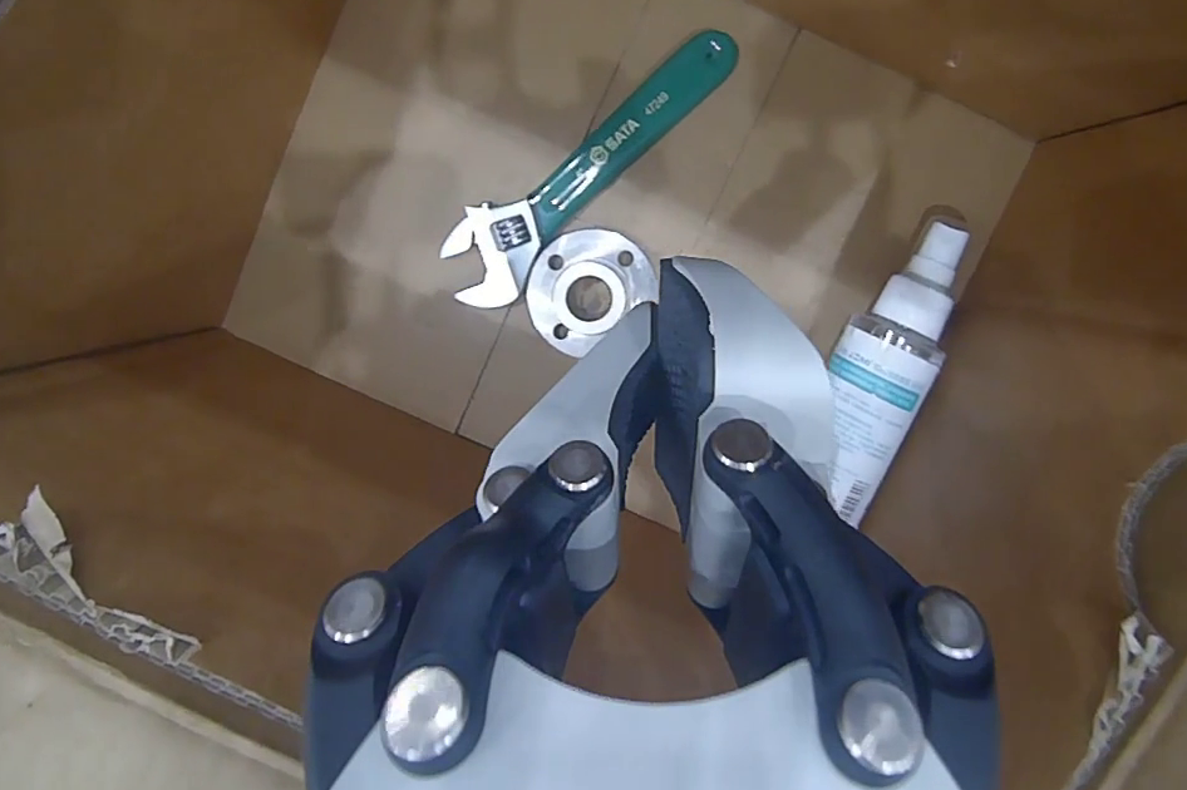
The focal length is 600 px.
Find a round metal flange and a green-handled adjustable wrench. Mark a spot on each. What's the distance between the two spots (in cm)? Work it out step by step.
Round metal flange: pixel (591, 276), depth ≈ 25.4 cm
Green-handled adjustable wrench: pixel (513, 231), depth ≈ 25.0 cm
Offset in the image plane ≈ 3.7 cm
Depth offset = 25.4 - 25.0 = 0.4 cm
Total distance = √(offset in the image plane² + depth offset²) = √(3.7² + 0.4²) = 3.7 cm
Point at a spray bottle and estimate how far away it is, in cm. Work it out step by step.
Pixel: (886, 359)
Edges: (838, 340), (930, 388)
Span in the image = √((930 - 838)² + (388 - 340)²) = 104 px
Actual span ≈ 3.8 cm
Depth = focal length · actual span / span in the image = 600 · 3.8 / 104 = 21.9 cm
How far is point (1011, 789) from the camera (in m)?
0.13
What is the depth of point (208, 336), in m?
0.25
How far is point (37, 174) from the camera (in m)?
0.15
